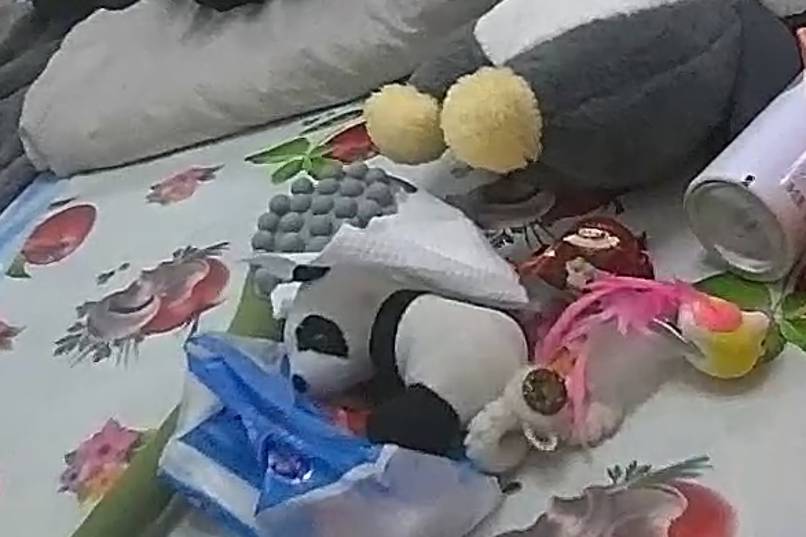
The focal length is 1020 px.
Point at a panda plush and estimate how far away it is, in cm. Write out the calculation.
Location: (431, 358)
Edge pixels: (282, 323), (498, 396)
Size in the image = √((498 − 282)² + (396 − 323)²) = 228 px
Actual size ≈ 10.0 cm
Depth = focal length × actual size / size in the image = 1020 × 10.0 / 228 = 44.7 cm
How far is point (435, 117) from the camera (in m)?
0.53
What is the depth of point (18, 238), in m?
0.78
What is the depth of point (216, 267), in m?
0.62
